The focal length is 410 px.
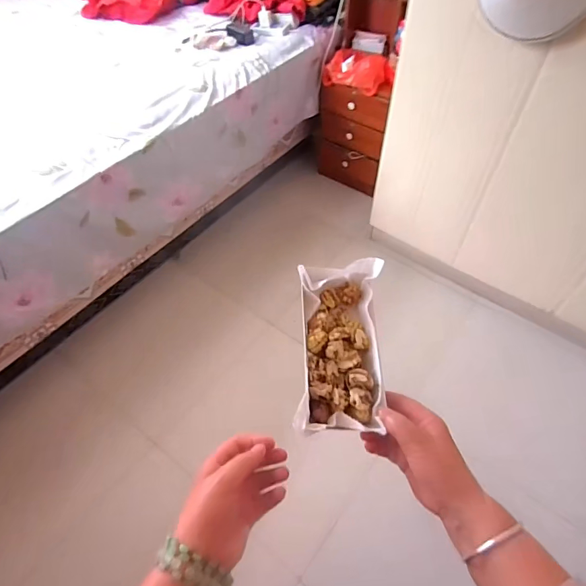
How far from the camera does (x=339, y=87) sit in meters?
1.63

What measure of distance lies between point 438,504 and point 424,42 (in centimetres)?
123.6

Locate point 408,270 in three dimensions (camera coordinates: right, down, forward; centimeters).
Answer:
(49.7, -9.7, 174.8)

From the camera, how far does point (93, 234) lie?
1.23 m

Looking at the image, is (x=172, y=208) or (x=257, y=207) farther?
(x=257, y=207)

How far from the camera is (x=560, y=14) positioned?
875 mm

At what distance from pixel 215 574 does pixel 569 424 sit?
1.63 meters

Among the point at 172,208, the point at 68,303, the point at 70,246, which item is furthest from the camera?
the point at 172,208

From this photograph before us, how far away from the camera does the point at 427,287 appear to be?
1740mm

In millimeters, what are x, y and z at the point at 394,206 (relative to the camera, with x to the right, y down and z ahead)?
(396, -338, 1590)

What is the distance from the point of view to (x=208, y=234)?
181.1 cm

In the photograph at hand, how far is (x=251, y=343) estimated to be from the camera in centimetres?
132.6

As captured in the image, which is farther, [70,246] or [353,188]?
[353,188]

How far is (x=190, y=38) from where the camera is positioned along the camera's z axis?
158.0 cm

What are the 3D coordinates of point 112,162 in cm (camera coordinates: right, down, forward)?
(-51.7, -37.4, 116.7)

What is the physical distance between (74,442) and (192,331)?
526 mm

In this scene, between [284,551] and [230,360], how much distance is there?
56.8cm

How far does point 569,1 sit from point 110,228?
128.6 cm

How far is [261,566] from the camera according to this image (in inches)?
43.98

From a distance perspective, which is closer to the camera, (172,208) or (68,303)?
(68,303)

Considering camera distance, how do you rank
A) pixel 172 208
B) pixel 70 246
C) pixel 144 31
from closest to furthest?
pixel 70 246, pixel 172 208, pixel 144 31

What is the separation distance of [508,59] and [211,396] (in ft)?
4.17

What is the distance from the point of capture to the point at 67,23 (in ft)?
5.79
